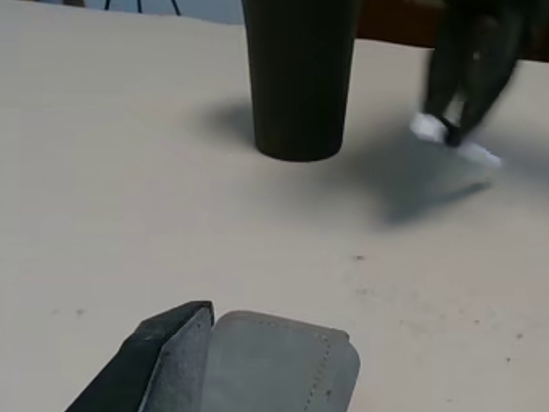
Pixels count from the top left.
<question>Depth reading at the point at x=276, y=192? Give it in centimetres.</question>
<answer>37.7 centimetres</answer>
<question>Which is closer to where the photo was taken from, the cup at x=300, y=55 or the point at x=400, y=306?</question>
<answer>the point at x=400, y=306</answer>
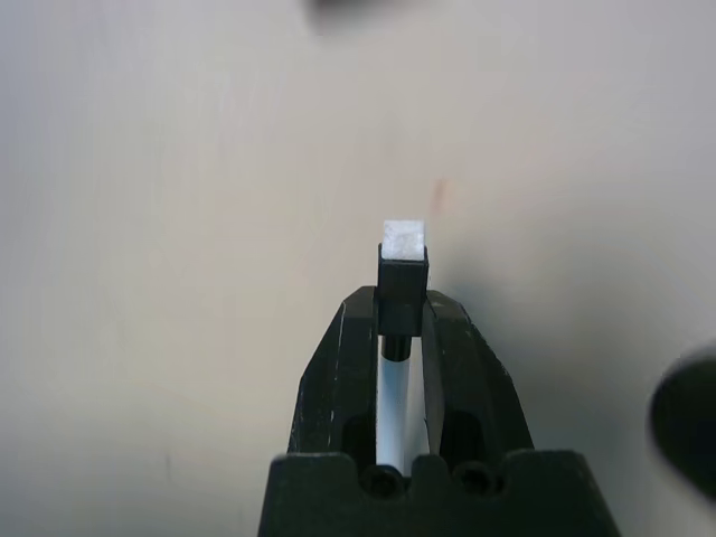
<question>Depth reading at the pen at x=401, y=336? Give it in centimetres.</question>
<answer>12.7 centimetres</answer>
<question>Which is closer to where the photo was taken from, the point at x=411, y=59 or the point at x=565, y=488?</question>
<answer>the point at x=565, y=488</answer>
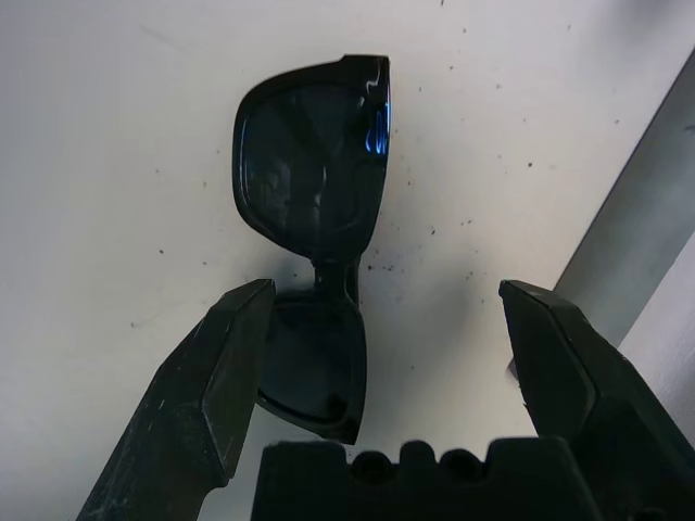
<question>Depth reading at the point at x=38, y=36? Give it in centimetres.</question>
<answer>12.3 centimetres</answer>
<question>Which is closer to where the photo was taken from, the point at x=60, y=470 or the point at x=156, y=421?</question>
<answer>the point at x=156, y=421</answer>
